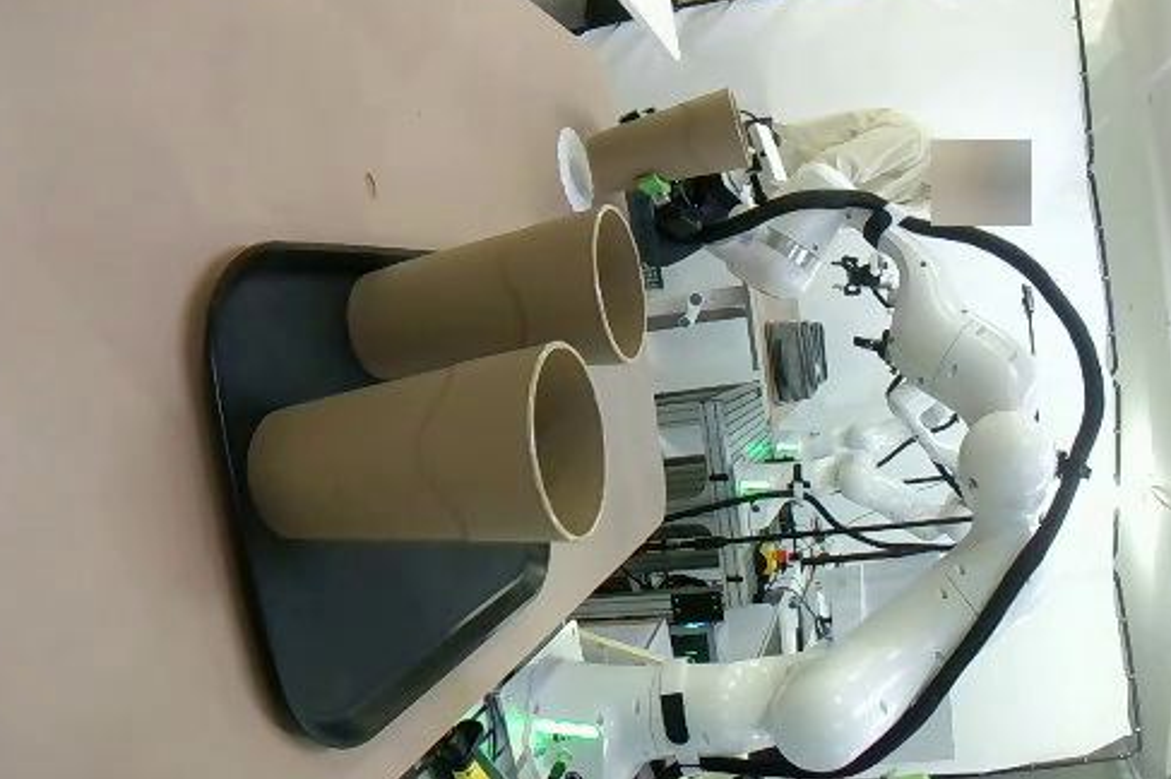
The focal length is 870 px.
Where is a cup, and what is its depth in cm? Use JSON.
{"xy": [474, 450], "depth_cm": 33.8}
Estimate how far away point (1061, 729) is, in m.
3.667
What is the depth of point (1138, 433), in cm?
364.9
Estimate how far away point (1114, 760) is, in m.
4.086
